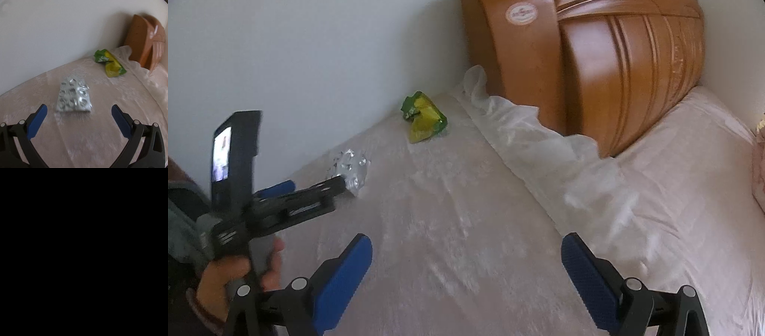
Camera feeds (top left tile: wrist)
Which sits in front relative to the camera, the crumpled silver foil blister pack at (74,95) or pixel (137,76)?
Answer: The crumpled silver foil blister pack at (74,95).
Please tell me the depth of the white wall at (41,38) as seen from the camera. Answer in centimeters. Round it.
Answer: 15 centimeters.
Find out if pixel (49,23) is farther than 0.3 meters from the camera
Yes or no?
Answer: No.
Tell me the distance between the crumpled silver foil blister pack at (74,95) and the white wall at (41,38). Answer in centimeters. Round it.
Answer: 15 centimeters.
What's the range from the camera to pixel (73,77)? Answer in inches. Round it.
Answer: 6 inches.
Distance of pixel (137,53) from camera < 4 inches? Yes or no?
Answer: No.
